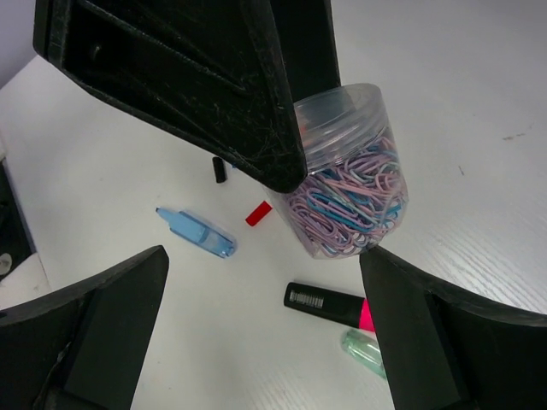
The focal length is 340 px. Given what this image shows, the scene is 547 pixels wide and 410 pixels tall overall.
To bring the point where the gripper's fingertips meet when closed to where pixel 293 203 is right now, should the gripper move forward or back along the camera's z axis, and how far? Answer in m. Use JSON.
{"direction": "back", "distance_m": 0.023}

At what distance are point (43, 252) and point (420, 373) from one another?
1.674ft

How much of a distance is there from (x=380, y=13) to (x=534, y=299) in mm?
334

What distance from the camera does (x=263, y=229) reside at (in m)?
0.357

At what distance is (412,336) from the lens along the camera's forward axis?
94 mm

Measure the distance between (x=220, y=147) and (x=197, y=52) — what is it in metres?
0.029

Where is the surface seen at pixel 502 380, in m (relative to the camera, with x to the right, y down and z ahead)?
(0.040, 0.031, 0.059)

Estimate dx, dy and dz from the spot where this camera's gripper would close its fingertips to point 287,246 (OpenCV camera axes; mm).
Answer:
(18, 20, 194)

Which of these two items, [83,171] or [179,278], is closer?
[179,278]

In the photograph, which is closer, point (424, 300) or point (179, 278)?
point (424, 300)

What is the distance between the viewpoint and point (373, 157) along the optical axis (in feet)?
0.388

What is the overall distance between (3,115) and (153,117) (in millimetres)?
664

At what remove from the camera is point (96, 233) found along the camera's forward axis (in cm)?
43.3

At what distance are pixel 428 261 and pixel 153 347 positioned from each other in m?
0.291

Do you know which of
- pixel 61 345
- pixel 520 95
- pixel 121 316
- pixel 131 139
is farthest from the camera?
pixel 131 139

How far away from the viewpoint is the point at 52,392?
2.90 inches

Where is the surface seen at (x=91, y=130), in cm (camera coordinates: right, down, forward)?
(-27.3, -11.5, 49.6)

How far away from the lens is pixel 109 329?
98 millimetres

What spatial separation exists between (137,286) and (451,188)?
0.940 feet

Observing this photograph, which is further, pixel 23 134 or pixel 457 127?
pixel 23 134

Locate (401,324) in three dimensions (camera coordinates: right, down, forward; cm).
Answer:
(3.9, 3.6, 10.3)

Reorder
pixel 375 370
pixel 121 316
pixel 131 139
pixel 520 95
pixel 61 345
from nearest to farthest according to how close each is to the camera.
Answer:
pixel 61 345
pixel 121 316
pixel 375 370
pixel 520 95
pixel 131 139

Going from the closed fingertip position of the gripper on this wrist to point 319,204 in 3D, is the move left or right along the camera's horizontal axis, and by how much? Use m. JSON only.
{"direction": "right", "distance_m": 0.021}

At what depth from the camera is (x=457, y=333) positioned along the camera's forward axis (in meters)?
0.070

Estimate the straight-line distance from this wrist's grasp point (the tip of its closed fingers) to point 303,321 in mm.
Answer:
191

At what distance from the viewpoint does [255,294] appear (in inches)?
13.36

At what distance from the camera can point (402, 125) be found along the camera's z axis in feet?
1.117
